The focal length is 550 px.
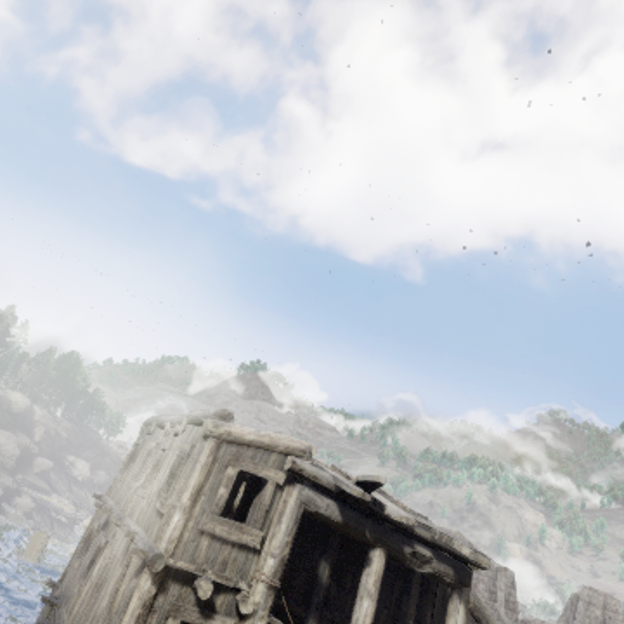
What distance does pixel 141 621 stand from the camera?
421 inches

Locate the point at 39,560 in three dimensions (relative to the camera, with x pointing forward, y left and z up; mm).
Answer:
(43028, 21252, -18745)

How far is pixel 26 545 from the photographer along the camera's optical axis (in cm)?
4381

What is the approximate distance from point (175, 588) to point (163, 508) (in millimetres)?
1440

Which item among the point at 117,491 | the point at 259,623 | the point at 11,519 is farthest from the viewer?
the point at 11,519

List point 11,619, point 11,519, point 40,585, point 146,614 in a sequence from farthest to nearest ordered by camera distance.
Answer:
1. point 11,519
2. point 40,585
3. point 11,619
4. point 146,614

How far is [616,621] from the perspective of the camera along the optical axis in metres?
47.9

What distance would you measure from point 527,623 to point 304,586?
33719 mm

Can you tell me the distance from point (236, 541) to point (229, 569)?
518 millimetres

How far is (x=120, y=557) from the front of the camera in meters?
13.2

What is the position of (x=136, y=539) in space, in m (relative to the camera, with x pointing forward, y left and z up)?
(12.35, 3.92, -4.83)

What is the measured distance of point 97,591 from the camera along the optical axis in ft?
43.6

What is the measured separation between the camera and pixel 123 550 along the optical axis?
13.2 metres

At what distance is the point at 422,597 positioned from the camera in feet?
51.7

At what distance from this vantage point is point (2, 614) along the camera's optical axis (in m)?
29.0

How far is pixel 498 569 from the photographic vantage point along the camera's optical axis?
46.4 meters

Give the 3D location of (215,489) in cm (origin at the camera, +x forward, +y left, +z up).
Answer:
(1190, 211, -358)

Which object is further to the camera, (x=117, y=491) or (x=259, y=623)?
(x=117, y=491)

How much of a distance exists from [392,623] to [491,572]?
35.3 m

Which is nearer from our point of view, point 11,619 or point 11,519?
point 11,619

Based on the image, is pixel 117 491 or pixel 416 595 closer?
pixel 416 595

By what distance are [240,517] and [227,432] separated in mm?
2970

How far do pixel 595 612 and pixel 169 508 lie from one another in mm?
48111
